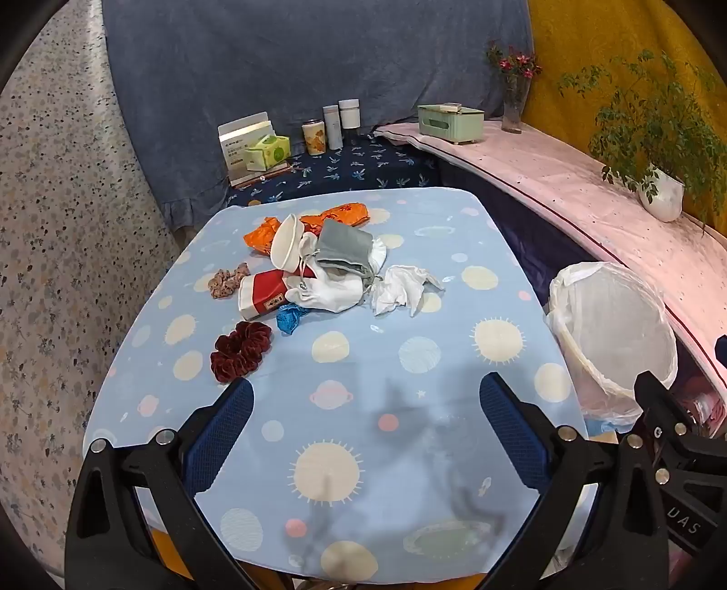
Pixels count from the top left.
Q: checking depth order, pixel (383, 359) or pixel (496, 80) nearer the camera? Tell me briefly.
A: Looking at pixel (383, 359) and pixel (496, 80), what sits nearer the lens is pixel (383, 359).
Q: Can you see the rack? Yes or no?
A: no
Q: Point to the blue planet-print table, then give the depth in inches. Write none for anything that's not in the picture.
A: (364, 327), 13.1 inches
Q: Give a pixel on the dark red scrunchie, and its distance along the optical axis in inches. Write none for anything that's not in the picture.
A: (241, 350), 11.8 inches
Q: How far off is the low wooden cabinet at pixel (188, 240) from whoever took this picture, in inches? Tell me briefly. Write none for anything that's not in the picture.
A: none
